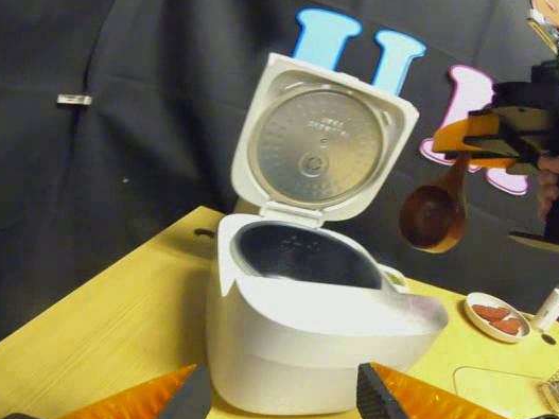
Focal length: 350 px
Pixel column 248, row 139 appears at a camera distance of 46.2 centimetres.
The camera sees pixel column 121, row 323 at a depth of 39.6 centimetres.
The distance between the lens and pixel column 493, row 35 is 66.2 centimetres.
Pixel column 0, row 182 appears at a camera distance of 59.7 centimetres.
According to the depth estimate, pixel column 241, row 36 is 77.2 centimetres from the camera.
